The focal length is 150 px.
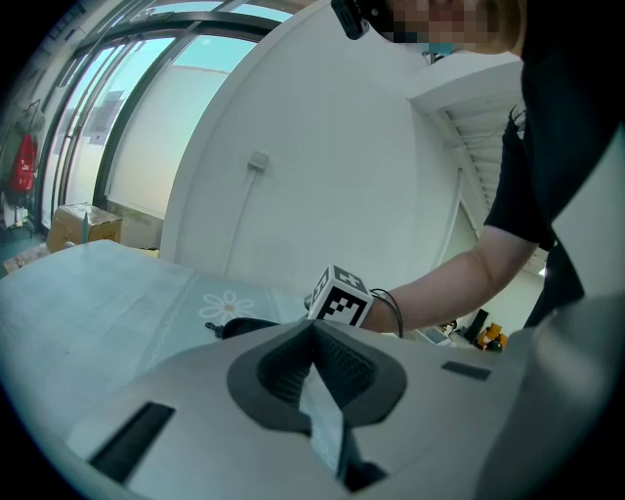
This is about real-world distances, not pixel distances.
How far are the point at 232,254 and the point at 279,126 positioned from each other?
2.359ft

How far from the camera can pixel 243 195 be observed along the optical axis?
2.199 ft

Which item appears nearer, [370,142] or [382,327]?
[382,327]

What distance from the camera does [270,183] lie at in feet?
2.276

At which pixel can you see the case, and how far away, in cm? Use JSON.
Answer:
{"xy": [245, 327], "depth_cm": 26.5}

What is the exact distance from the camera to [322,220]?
0.826 meters

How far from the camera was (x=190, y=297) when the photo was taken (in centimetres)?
31.4

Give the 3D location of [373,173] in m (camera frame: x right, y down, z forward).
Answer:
(0.394, -0.494, 0.853)

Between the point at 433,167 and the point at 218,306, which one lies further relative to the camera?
the point at 433,167

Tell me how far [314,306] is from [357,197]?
835 mm

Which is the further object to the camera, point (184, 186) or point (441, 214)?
point (441, 214)

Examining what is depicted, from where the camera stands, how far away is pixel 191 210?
598 millimetres

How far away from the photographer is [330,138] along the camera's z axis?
72.0cm

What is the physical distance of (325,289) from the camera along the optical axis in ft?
0.566

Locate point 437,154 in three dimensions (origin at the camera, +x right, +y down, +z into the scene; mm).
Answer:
(1199, -915, 1020)

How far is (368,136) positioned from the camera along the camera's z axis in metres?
0.781

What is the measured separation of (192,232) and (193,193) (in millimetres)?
195

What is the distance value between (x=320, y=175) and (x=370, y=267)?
0.707 metres
